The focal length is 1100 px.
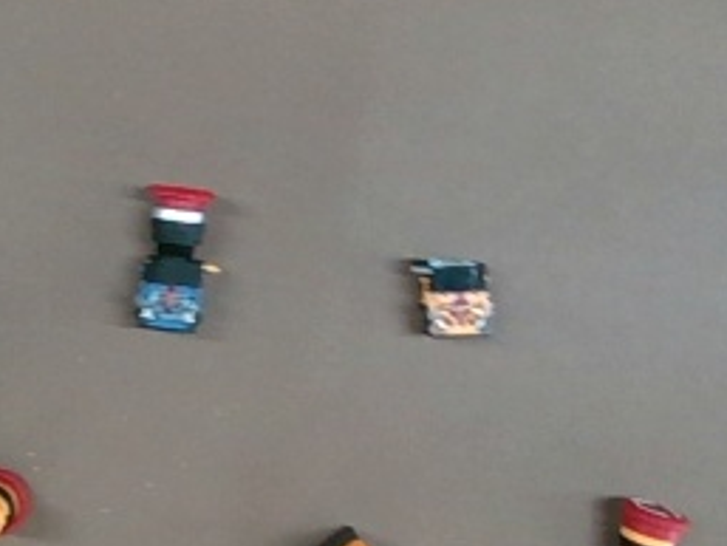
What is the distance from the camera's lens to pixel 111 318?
607 mm

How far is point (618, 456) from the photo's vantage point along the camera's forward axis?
2.172ft

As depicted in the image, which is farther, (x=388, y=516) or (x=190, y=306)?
(x=388, y=516)

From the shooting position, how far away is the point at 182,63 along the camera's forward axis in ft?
2.008

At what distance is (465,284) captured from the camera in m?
0.613

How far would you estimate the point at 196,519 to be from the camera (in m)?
0.618

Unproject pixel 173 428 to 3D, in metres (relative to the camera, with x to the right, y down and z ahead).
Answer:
(-0.108, 0.089, 0.615)

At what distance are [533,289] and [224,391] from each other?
7.38 inches

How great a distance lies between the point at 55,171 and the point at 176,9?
0.371ft

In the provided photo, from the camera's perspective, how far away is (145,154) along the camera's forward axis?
0.609 metres

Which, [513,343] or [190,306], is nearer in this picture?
[190,306]

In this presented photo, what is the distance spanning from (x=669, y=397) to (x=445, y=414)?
13.3 centimetres

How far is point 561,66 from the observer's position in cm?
65.1

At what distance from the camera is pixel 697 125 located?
2.185ft

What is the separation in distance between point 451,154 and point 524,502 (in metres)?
0.207

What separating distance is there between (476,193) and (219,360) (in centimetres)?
17.6

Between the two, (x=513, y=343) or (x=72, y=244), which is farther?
(x=513, y=343)

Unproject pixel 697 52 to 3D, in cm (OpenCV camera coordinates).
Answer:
(19.0, -12.7, 66.5)

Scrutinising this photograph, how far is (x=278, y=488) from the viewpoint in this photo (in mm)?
627

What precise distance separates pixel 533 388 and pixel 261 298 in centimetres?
16.7

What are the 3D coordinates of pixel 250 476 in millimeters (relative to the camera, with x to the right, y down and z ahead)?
(-66, 117, 623)
